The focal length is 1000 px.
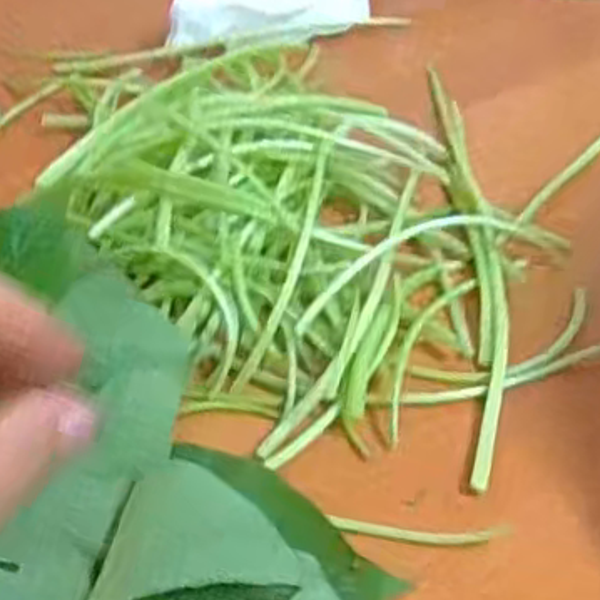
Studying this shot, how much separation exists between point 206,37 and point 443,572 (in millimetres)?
274

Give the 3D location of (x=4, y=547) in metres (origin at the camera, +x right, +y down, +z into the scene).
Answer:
(-0.084, 0.070, 0.277)

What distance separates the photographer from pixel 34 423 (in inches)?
8.41

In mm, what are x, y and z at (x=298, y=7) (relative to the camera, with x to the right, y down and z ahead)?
(-1, -135, 477)

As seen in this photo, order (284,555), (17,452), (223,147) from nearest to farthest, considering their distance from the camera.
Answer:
(17,452) → (284,555) → (223,147)

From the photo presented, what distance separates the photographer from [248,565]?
0.268 m

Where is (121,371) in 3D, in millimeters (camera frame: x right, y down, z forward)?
(-54, 22, 301)

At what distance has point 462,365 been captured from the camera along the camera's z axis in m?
0.343

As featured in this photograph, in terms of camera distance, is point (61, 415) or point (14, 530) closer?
point (61, 415)

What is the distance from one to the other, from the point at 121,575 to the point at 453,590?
93mm

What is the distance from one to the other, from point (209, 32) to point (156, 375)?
0.209 m

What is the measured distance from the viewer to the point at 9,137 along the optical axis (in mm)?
430

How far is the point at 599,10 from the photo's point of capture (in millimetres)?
490

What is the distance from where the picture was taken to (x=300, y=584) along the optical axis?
26.7cm

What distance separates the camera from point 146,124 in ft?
1.241

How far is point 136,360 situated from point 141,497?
0.049 metres

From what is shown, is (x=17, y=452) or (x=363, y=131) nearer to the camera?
(x=17, y=452)

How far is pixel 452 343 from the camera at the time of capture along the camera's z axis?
34.8cm

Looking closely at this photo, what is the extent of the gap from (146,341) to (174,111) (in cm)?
10.8

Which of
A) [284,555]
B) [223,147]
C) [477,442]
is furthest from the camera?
[223,147]

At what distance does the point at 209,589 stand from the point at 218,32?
276 mm

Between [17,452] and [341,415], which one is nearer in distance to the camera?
[17,452]

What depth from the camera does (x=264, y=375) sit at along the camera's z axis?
0.337m
